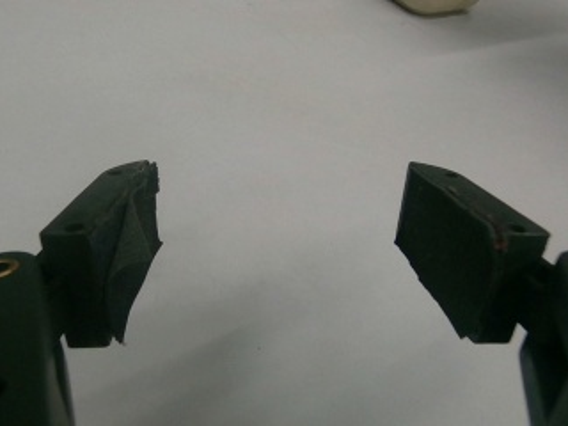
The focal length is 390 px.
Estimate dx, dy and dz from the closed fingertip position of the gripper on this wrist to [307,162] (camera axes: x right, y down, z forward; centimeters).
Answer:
(1.4, -2.1, 8.5)

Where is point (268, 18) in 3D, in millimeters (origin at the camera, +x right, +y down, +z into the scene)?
(-12, -143, 283)

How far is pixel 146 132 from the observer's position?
185mm

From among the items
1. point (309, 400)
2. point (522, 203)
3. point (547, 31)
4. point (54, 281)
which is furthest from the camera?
point (547, 31)

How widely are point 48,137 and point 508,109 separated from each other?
0.900ft

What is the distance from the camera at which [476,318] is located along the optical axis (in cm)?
8.3

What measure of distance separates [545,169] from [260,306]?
0.189 m

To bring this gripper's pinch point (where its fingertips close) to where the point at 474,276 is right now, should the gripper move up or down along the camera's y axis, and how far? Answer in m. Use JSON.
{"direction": "down", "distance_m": 0.018}

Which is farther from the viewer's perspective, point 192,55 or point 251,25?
point 251,25

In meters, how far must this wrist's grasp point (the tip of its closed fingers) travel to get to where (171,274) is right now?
0.058

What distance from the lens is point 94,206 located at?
0.080 metres

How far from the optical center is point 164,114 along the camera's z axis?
0.196 meters

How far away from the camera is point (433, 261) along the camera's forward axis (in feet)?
0.316

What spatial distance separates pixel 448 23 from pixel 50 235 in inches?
14.27

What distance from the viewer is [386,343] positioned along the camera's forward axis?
0.141 metres

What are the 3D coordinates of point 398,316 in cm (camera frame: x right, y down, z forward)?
(4.3, 3.9, 14.9)

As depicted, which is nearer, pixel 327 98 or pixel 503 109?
pixel 327 98

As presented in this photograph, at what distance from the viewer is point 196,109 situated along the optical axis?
20.3 cm

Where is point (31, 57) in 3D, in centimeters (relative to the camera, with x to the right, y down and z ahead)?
(-14.1, -8.7, 20.5)

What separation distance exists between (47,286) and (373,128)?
0.189 m

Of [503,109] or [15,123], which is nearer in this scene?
[15,123]

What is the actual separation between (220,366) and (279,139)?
118 mm

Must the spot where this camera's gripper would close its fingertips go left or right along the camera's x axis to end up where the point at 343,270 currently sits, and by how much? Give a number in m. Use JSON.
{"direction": "right", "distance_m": 0.026}

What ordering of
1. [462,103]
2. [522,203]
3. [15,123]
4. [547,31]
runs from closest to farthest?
[15,123] < [522,203] < [462,103] < [547,31]

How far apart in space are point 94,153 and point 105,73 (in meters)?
0.065

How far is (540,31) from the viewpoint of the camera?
0.362 metres

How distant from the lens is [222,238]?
155 millimetres
